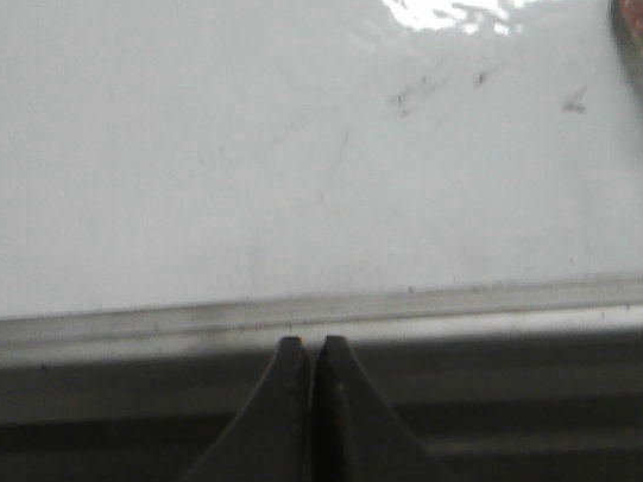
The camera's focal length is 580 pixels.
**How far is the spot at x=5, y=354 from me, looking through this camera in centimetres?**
roughly 22.3 cm

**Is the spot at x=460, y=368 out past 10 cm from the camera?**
yep

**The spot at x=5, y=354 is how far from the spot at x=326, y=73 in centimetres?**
roughly 16.3 cm

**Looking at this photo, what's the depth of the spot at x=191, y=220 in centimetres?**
roughly 22.5 cm

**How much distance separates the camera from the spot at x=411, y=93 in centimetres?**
roughly 22.1 cm

